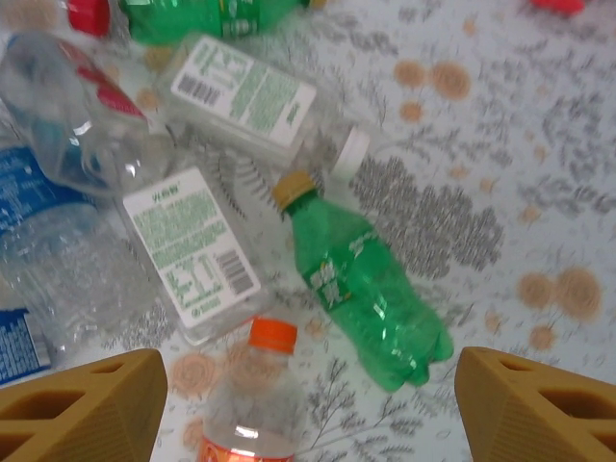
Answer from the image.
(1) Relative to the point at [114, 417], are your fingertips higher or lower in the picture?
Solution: higher
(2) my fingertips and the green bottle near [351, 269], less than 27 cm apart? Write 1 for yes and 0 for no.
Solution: 1
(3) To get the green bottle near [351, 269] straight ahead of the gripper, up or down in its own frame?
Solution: down
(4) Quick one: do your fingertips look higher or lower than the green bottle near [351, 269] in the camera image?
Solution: lower
